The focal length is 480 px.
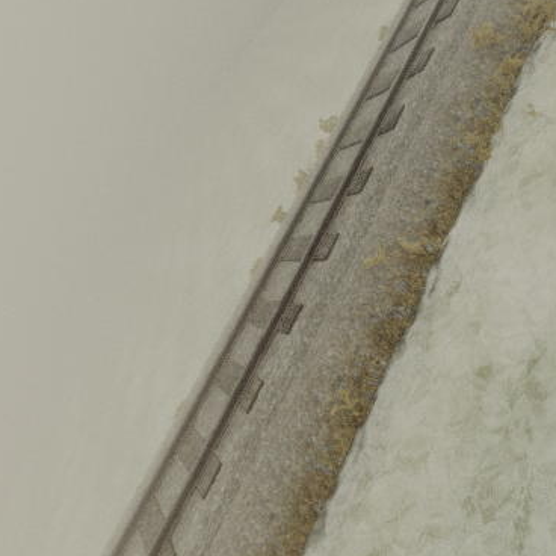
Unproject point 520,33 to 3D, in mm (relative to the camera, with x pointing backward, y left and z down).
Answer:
(-7700, -4100, -4131)

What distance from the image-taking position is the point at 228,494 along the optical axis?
290 inches

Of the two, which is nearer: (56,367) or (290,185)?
(290,185)

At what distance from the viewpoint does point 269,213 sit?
1756cm

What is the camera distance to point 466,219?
708cm

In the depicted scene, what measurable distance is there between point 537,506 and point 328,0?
103 ft

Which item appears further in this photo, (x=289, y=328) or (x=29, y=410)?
(x=29, y=410)

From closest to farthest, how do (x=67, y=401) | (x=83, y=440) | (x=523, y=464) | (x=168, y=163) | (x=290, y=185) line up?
(x=523, y=464) → (x=290, y=185) → (x=83, y=440) → (x=67, y=401) → (x=168, y=163)

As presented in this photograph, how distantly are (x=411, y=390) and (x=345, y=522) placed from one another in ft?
6.31

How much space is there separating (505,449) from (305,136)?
50.2ft

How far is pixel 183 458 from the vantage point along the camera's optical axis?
29.8 feet

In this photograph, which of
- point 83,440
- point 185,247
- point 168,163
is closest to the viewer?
point 83,440

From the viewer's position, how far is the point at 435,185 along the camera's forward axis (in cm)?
731

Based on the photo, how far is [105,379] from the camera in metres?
26.6

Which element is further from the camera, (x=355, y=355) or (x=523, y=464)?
(x=355, y=355)

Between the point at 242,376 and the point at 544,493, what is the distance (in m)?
4.95

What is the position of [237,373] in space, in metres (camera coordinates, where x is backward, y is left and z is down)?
(-8.97, 0.69, 1.74)

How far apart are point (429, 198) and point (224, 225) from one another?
16081 mm

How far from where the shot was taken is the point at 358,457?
649 centimetres

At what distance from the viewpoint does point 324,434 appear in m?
6.62
